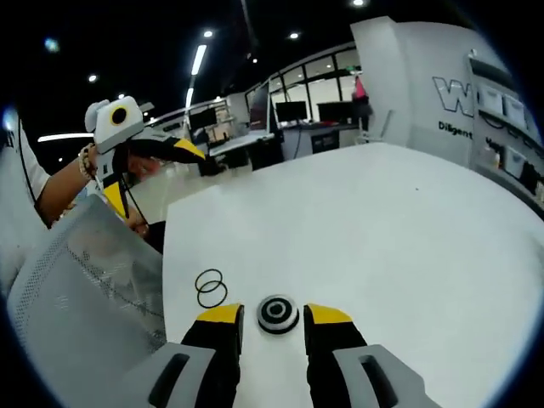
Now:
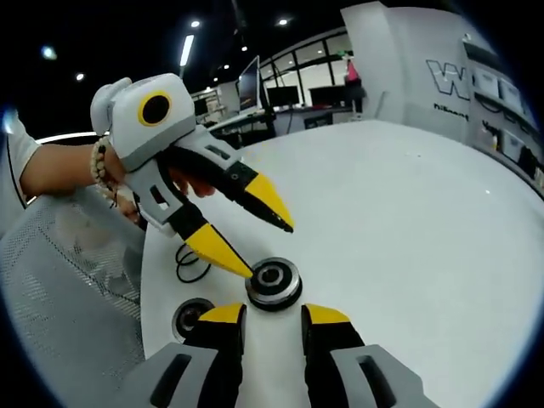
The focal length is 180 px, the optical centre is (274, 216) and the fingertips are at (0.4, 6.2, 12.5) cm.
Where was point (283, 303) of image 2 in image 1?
[285, 329]
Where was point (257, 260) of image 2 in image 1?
[265, 291]
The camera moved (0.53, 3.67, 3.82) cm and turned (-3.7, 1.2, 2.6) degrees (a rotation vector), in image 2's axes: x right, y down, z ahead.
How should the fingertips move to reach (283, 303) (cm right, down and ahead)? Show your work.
Same point in image 1: (285, 329)
Lens distortion: too large to triangulate
Depth ≈ 11.4 cm
Right of the camera ≈ 0.6 cm
Down from the camera ≈ 6.0 cm
Offset = (right, down, depth) - fingertips = (0.6, 6.0, 11.4) - (0.4, 6.2, 12.5) = (0.2, -0.2, -1.1) cm
Between the fingers? yes
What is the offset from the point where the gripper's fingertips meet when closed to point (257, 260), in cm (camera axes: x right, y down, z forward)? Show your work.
Same point in image 1: (265, 291)
Lens distortion: too large to triangulate
Depth ≈ 16.8 cm
Right of the camera = (x - centre x) · depth / focal length = (257 - 274) · 16.8 / 180 = -1.6 cm
Down from the camera = (y - centre y) · depth / focal length = (260 - 216) · 16.8 / 180 = 4.1 cm
Offset = (right, down, depth) - fingertips = (-1.6, 4.1, 16.8) - (0.4, 6.2, 12.5) = (-2.0, -2.1, 4.3) cm
Between the fingers? no
